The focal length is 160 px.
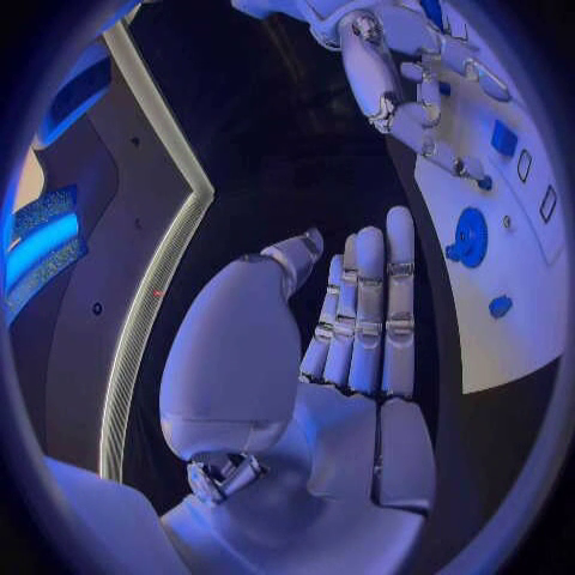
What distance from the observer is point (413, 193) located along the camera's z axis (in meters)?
0.318

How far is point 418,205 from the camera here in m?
0.299

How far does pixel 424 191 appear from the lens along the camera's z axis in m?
0.252
